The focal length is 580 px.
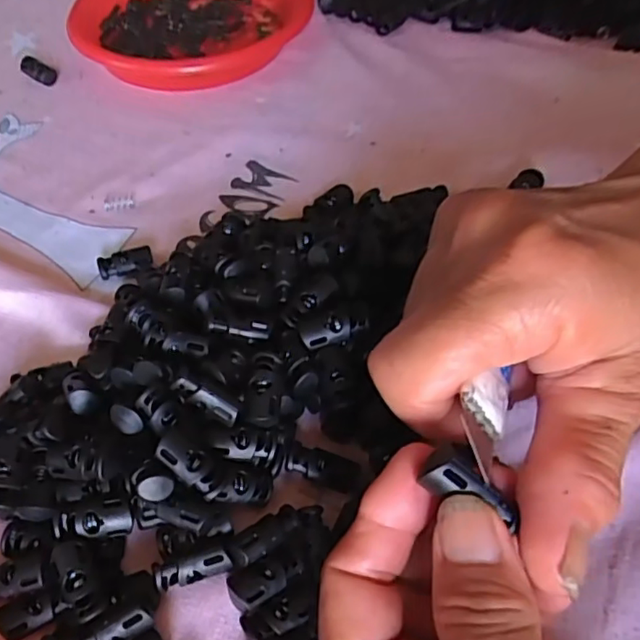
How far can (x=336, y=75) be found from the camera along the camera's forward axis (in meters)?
0.404

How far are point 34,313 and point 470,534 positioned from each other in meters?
0.211

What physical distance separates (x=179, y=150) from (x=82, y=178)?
59mm

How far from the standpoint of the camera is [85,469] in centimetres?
18.6

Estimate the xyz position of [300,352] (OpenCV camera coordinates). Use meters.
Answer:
(-0.010, 0.015, 0.233)

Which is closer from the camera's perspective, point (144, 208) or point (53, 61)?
point (144, 208)

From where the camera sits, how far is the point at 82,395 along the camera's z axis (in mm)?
209

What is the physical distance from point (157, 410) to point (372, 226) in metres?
0.129

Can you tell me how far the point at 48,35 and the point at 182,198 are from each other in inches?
8.64

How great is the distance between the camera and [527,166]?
353 mm

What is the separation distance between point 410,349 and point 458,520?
4.7cm

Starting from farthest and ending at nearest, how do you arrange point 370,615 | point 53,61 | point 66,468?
point 53,61, point 66,468, point 370,615

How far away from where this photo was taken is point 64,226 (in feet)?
0.995

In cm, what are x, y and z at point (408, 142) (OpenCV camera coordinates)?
(4.3, -9.4, 36.1)

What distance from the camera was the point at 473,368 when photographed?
16.5 cm

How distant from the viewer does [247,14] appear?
0.454m

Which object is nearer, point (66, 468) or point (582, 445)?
point (582, 445)

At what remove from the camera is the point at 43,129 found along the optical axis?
1.180 ft

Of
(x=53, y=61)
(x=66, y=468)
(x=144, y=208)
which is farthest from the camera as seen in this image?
(x=53, y=61)

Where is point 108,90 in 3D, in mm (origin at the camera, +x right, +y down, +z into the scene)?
(-144, -149, 390)

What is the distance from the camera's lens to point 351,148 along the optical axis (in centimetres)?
35.9

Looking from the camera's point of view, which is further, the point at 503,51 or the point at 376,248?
the point at 503,51

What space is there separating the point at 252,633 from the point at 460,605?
0.073 metres
